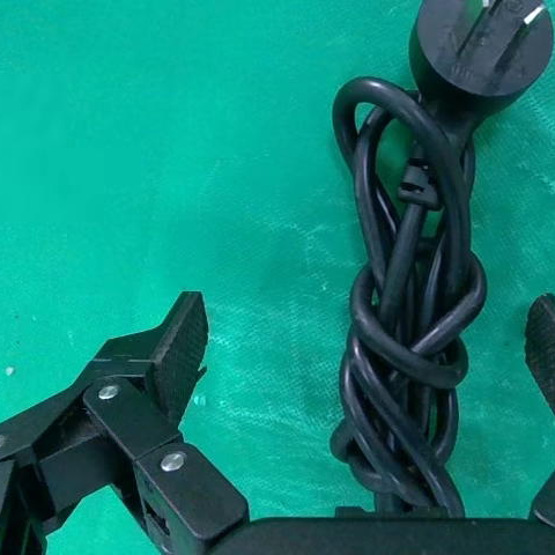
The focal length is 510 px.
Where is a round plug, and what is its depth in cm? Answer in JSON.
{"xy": [480, 39], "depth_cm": 11.8}
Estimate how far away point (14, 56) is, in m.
0.167
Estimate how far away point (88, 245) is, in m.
0.175
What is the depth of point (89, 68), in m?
0.164
